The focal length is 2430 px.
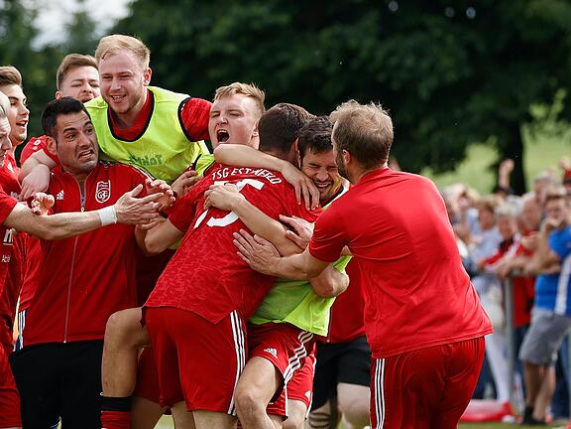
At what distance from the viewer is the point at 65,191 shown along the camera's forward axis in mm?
14874

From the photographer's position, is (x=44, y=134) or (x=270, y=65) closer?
(x=44, y=134)

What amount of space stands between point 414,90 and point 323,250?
1556 inches

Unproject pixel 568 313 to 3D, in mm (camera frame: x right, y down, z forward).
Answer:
(2807, 978, 24132)

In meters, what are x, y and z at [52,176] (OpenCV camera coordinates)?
(-1.44, -0.24, 14.97)

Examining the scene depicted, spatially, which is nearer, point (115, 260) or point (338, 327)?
point (115, 260)

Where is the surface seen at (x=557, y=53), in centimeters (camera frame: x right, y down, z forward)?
(588, -348, 5258)

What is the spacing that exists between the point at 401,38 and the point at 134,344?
3866 cm

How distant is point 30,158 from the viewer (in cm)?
1497

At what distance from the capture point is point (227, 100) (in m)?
14.3

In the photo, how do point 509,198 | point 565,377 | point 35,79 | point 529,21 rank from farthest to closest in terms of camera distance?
1. point 35,79
2. point 529,21
3. point 509,198
4. point 565,377

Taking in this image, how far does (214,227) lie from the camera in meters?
13.3

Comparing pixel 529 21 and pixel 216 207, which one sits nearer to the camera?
pixel 216 207

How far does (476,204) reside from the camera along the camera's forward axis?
31.6 metres

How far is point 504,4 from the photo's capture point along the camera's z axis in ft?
172

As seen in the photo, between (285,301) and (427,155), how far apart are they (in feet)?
127

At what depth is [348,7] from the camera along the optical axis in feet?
183

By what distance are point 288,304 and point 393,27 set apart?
40.7 meters

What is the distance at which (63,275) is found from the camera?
48.6 feet

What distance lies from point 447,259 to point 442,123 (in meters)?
39.5

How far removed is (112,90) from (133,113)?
34cm

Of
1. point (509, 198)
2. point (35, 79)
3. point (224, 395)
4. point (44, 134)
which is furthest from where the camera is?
point (35, 79)

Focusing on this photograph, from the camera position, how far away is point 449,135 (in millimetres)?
51487
